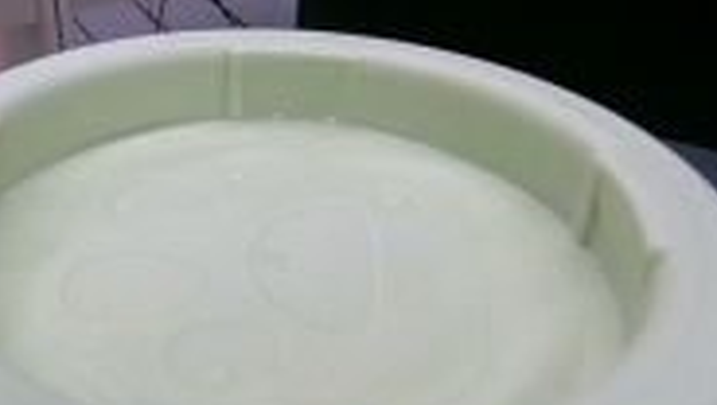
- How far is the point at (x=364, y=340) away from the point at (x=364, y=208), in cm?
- Approx. 2.1 cm.
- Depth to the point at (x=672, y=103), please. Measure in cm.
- Approx. 119.3 cm.
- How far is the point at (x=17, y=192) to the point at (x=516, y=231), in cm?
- Approx. 5.6 cm.
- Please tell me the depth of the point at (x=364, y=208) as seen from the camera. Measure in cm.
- Approx. 9.8 cm.
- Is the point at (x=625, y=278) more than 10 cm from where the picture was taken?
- No.
